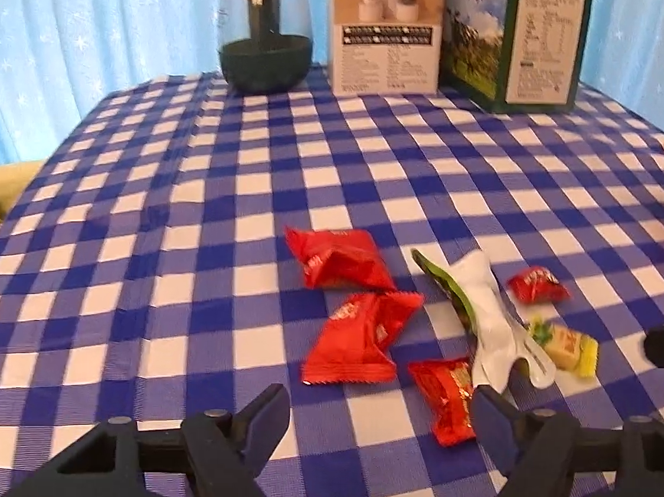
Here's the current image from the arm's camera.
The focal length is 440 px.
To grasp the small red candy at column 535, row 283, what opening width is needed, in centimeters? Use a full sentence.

The width across the small red candy at column 535, row 283 works out to 2.9 cm.

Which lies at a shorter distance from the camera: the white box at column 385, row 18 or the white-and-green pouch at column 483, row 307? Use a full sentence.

Checking the white box at column 385, row 18 against the white-and-green pouch at column 483, row 307, the one with less depth is the white-and-green pouch.

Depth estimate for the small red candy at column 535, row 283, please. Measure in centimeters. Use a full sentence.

From the viewpoint of this photo, the small red candy at column 535, row 283 is 26.4 cm away.

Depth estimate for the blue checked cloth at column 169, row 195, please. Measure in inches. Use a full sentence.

Relative to the camera, the blue checked cloth at column 169, row 195 sits at a depth of 13.3 in.

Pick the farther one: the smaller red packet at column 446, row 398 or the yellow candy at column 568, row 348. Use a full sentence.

In terms of distance to the camera, between the smaller red packet at column 446, row 398 and the yellow candy at column 568, row 348 the larger belongs to the yellow candy.

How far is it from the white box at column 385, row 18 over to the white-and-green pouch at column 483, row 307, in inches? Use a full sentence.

Between the white box at column 385, row 18 and the white-and-green pouch at column 483, row 307, the distance is 15.8 in.

